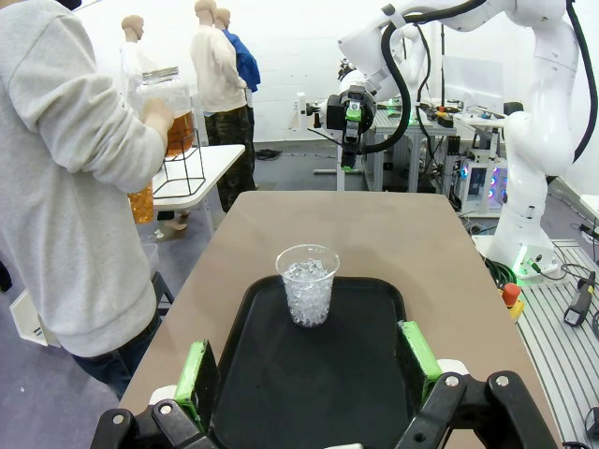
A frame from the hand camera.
How much is the distance from the iced cup at (307,285) to the spot at pixel (307,29)?
415.0 centimeters.

the iced cup at (307,285) further than 58 centimeters from cam
Write 1 for yes and 0 for no.
0

What's the camera's distance to the spot at pixel (400,14)?
56.4 centimeters.

What's the spatial distance between the spot at pixel (441,298) and the spot at pixel (477,339)?
10.6 centimeters.

How much distance separates the camera from the spot at pixel (62,52)?
32.7 centimeters.

Quick one: the spot at pixel (477,339) nearer the lens than the spot at pixel (307,29)? Write 1 for yes and 0 for no.
1

